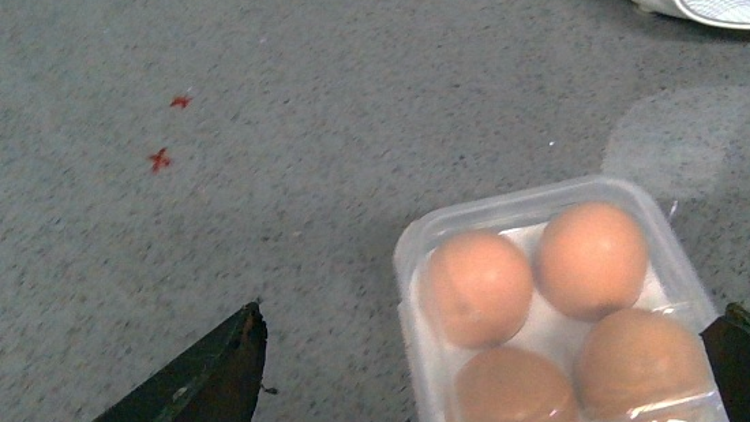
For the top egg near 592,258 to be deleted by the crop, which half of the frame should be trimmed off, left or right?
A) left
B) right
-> B
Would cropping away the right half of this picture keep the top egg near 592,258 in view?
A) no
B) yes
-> A
